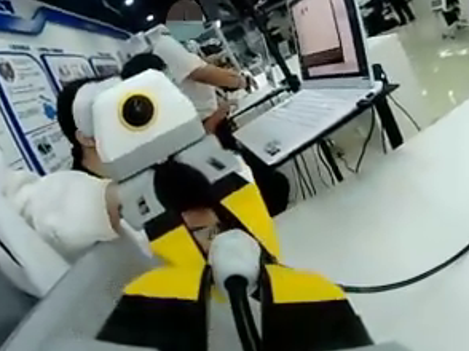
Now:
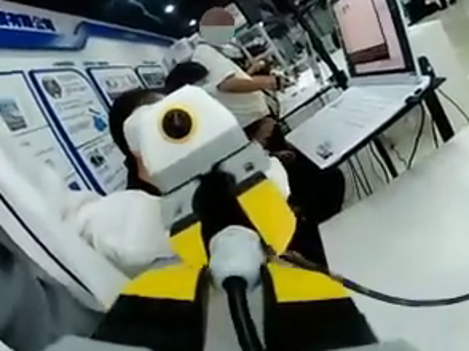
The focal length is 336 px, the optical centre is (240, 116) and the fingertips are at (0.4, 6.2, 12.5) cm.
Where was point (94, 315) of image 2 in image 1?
[29, 298]
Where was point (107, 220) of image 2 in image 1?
[47, 200]
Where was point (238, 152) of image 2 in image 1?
[195, 144]
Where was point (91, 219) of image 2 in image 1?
[32, 198]
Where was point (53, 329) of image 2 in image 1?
out of view
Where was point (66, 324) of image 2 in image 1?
[0, 306]
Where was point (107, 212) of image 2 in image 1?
[48, 192]
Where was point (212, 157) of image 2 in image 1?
[170, 147]
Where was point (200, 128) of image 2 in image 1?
[161, 116]
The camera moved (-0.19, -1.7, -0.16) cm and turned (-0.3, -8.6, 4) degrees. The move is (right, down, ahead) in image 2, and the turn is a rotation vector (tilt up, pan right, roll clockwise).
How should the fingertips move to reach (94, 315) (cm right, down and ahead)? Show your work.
Same point in image 1: (29, 298)
Lens distortion: too large to triangulate
Depth by eye ≈ 24.7 cm
Right of the camera ≈ -13.3 cm
Down from the camera ≈ 18.2 cm
From the fingertips = (right, down, depth) - fingertips = (-13.3, 18.2, 24.7) - (0.4, 6.2, 12.5) = (-13.7, 12.0, 12.2) cm
Between the fingers? no
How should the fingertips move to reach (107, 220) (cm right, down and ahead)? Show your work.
Same point in image 1: (47, 200)
Lens distortion: too large to triangulate
Depth by eye ≈ 32.6 cm
Right of the camera ≈ -14.1 cm
Down from the camera ≈ 11.1 cm
From the fingertips = (right, down, depth) - fingertips = (-14.1, 11.1, 32.6) - (0.4, 6.2, 12.5) = (-14.5, 4.9, 20.1) cm
Between the fingers? no
